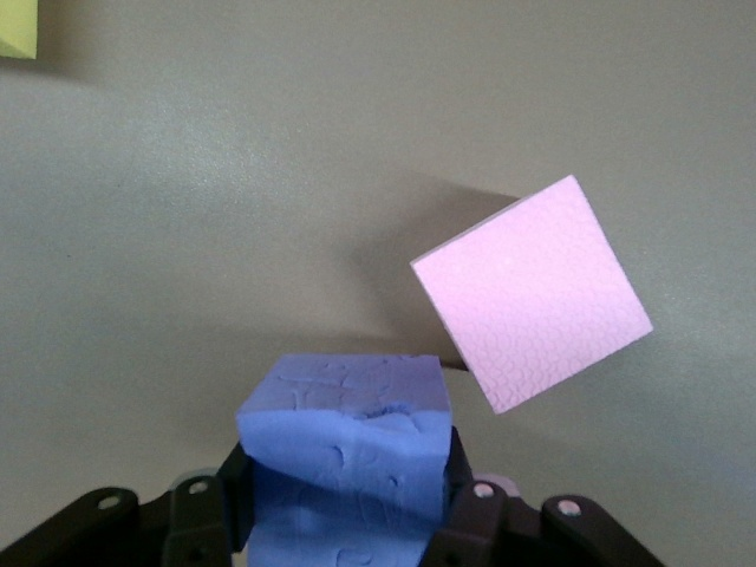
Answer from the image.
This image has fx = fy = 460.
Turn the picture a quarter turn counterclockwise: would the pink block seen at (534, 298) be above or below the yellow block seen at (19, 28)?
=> above
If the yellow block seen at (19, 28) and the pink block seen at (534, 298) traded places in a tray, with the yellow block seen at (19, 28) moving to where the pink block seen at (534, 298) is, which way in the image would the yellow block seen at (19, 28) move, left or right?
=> right
